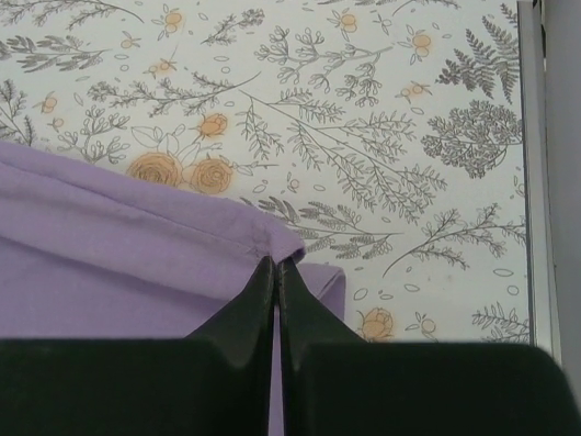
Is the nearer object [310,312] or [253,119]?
[310,312]

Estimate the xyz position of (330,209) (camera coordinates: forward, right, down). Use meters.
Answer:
(0.278, 0.026, -0.006)

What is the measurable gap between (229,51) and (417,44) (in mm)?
140

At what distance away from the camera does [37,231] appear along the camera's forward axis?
259 millimetres

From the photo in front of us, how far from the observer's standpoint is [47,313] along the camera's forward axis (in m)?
0.257

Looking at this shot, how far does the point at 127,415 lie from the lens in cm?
3.0

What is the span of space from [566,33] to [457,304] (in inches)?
8.63

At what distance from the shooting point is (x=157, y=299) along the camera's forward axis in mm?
255

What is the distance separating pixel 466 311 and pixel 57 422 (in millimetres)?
257

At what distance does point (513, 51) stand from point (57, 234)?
13.20 inches

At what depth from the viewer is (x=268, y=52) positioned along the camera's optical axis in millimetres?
322

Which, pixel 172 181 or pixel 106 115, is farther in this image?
pixel 106 115

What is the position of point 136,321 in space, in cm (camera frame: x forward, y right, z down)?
(25.2, -9.1, 6.1)

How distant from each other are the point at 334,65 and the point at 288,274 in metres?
0.233

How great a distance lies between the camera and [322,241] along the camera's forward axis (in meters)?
0.272

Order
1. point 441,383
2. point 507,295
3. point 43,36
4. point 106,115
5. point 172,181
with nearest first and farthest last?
point 441,383
point 507,295
point 172,181
point 106,115
point 43,36

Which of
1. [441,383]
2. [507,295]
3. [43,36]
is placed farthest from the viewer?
[43,36]

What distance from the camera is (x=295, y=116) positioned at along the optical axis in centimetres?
30.2

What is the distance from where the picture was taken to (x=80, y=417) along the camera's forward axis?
0.030m

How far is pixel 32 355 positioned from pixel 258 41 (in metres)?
0.327

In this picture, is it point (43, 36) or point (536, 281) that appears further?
point (43, 36)

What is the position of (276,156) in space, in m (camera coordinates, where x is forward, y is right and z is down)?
(0.293, -0.009, -0.042)

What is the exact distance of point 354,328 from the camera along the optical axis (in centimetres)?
25.3
